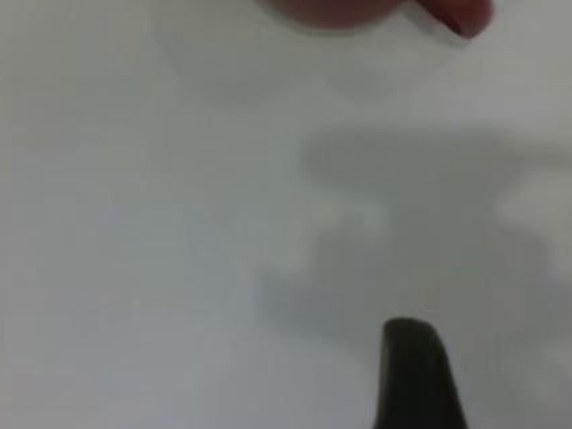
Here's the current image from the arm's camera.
How far is it from pixel <556, 197> over to pixel <104, 103>? [millimeters]
Answer: 234
How far is it from pixel <329, 106> over to pixel <485, 98>? [millimeters]
Answer: 76
How far is it from pixel <100, 68> over to pixel <551, 2>? [millimeters]
Answer: 228
Guess how far pixel <551, 2> is from the lens. [millimeters]
Answer: 389
Depth estimate for pixel <329, 378>, please. [millimeters]
Answer: 425
What's the distance to pixel <100, 68> from the camera position? [millimeters]
Answer: 430
